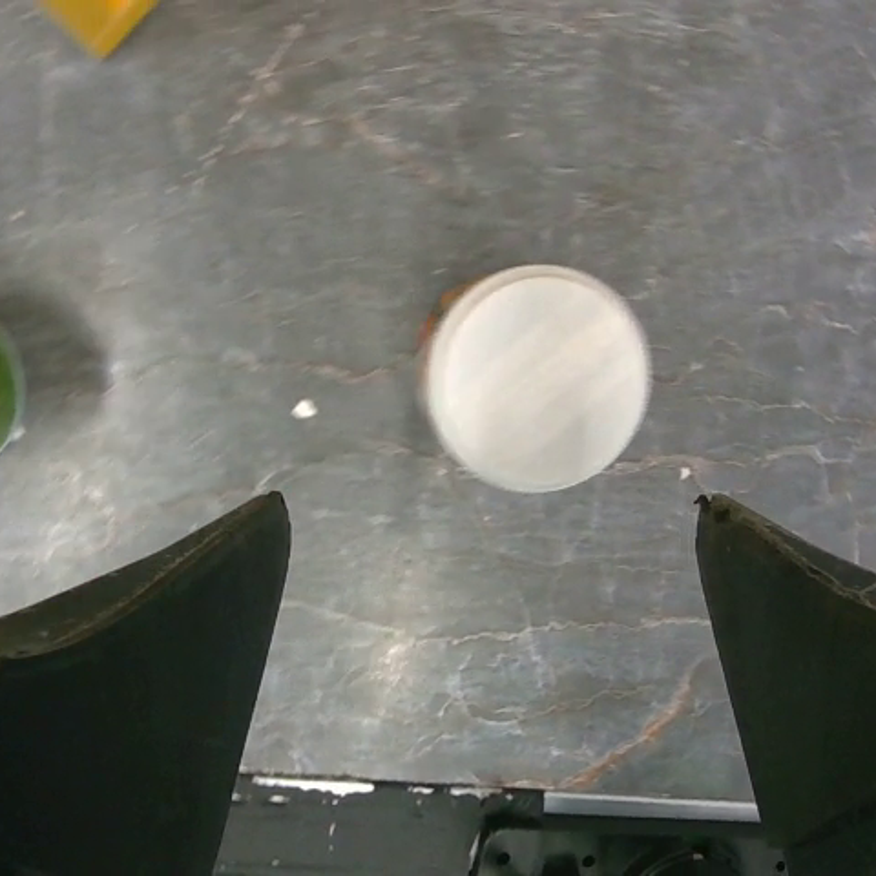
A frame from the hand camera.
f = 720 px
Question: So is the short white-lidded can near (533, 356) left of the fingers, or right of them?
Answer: right

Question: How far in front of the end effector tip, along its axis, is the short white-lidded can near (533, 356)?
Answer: 6.5 centimetres

